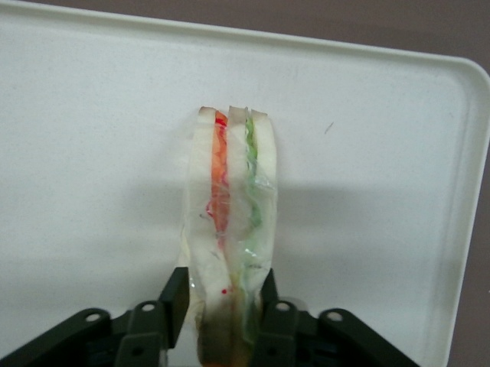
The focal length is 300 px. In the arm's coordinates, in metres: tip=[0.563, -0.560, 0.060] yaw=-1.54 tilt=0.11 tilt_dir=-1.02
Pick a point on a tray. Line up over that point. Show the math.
Tray: pixel (381, 129)
Going straight down, the gripper lands at: (225, 282)
Error right in the picture ≈ 0.116 m
Error up in the picture ≈ 0.086 m
Picture right, in the arm's axes = (cos(yaw), sin(yaw)) = (cos(-1.54), sin(-1.54)) = (0.031, -1.000)
Picture up, in the arm's axes = (-sin(yaw), cos(yaw)) = (1.000, 0.031)
Move = error right × picture right + error up × picture up = 0.116 × (0.031, -1.000) + 0.086 × (1.000, 0.031) = (0.090, -0.113) m
Goal = tip + move = (0.563, -0.560) + (0.090, -0.113) = (0.653, -0.673) m
Distance to move = √(0.090² + (-0.113)²) = 0.144 m
Lined up before the move (within 0.02 m)? 0.144 ≥ 0.02, so no
